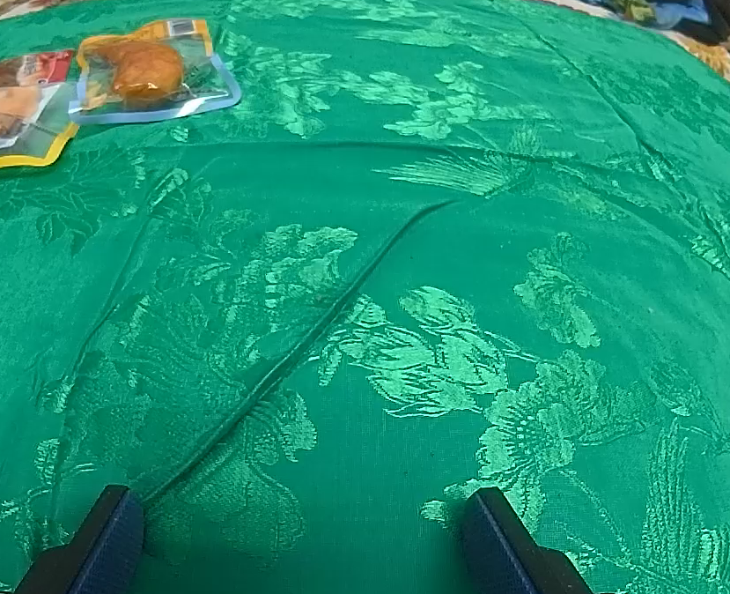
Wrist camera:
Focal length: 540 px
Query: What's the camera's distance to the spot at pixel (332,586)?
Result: 10.4 centimetres
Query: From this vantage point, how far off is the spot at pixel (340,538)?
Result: 11.2 centimetres
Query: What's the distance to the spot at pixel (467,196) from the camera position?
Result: 20.9 centimetres
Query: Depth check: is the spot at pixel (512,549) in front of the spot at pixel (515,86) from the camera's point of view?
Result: Yes
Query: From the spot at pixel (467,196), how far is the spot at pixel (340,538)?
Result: 14.1 centimetres
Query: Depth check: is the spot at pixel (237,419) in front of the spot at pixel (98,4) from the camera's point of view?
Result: Yes
